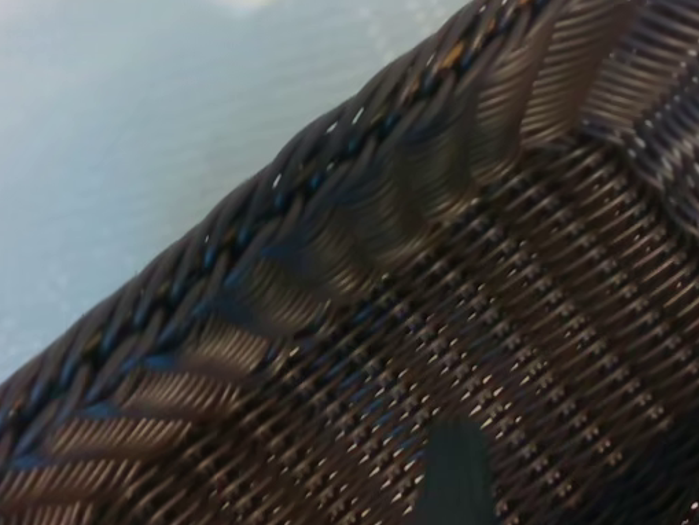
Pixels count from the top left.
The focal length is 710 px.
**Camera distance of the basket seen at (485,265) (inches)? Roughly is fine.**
10 in

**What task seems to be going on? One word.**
Unclear

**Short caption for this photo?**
Close-up of a dark woven basket

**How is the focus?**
Soft, with some blur

